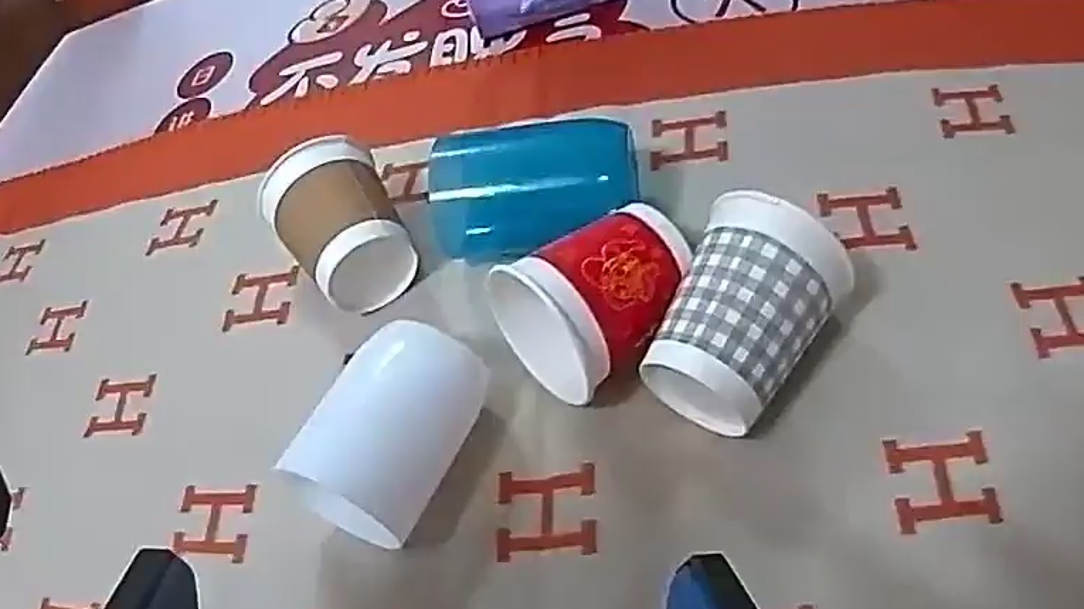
In the photo, does the red cup at column 577, row 308 lie right or left of the white cup at column 396, row 415?
Right
What displacement of the brown paper cup at column 325, row 206, in camera-frame left/right, up/down and forward/back, would make it coincide with the blue cup at column 506, row 186? In millimetres, please.
Right by 100 millimetres; up by 5 millimetres; back by 30 millimetres
Is the white cup at column 396, row 415 narrower than 100 millimetres or not?
Yes
Judging by the image, which way, down or up, should the white cup at column 396, row 415 go to reach the red cup at column 577, row 308?
Up
